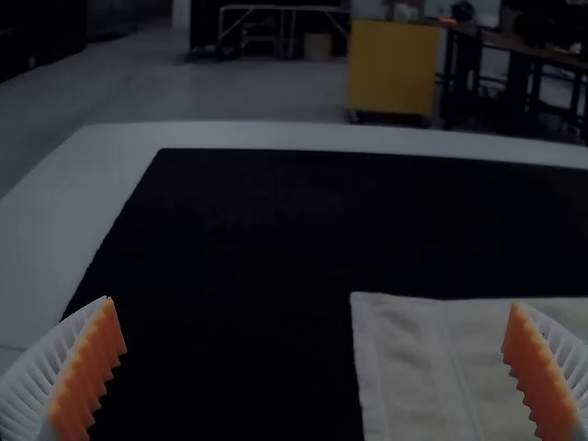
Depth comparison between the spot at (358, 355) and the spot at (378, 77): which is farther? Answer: spot at (378, 77)
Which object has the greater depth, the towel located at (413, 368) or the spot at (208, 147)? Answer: spot at (208, 147)
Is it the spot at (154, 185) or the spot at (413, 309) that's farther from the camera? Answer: spot at (154, 185)
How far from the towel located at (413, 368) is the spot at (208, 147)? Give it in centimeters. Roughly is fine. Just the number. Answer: 62
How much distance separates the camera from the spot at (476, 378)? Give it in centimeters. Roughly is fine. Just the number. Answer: 39
